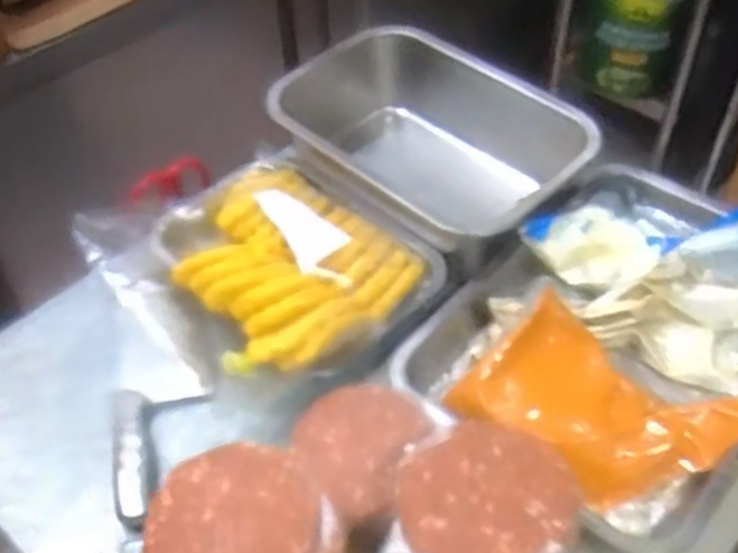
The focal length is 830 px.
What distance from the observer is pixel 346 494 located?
0.582m

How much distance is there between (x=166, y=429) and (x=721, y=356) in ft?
1.518

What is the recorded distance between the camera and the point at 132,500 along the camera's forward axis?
2.101 feet

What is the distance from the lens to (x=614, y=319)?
2.228ft

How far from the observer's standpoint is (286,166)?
33.79 inches

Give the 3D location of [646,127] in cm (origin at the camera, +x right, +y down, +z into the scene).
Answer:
(61.5, -33.1, 182.8)

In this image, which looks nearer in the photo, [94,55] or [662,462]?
[662,462]

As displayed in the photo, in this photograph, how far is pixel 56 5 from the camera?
3.754 ft

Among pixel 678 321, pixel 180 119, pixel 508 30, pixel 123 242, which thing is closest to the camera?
pixel 678 321

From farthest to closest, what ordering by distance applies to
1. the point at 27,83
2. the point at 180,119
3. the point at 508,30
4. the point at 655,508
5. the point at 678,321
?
the point at 508,30 > the point at 180,119 > the point at 27,83 > the point at 678,321 > the point at 655,508

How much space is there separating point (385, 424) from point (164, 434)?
202 millimetres

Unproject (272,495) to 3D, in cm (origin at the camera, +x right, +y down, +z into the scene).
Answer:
(-5.9, 13.3, 51.0)

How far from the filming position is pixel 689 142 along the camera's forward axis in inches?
66.63

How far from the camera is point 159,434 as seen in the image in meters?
0.694

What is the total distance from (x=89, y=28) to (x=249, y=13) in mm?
228

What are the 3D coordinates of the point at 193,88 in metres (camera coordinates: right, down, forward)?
(-0.255, -0.273, 1.222)

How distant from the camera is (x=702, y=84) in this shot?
5.428 feet

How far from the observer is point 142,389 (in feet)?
2.376

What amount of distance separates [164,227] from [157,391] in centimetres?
17.4

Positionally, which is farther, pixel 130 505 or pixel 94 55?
pixel 94 55

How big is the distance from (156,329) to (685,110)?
132.1cm

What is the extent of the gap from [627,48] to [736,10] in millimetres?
212

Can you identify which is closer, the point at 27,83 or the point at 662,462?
the point at 662,462
